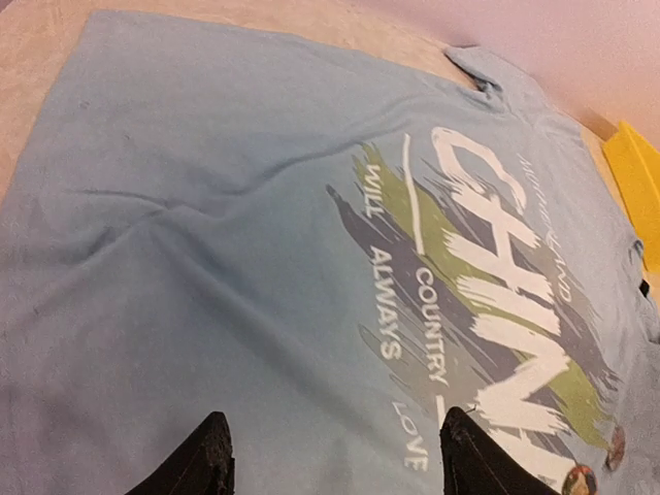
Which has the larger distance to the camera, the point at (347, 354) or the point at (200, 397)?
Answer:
The point at (347, 354) is further.
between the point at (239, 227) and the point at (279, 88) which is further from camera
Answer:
The point at (279, 88).
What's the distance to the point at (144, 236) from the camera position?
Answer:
The point at (144, 236) sits about 0.175 meters away.
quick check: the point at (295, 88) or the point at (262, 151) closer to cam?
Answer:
The point at (262, 151) is closest.
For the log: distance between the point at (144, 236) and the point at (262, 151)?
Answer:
Around 0.091 meters.
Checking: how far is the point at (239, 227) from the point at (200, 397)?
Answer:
Straight line: 0.093 meters.
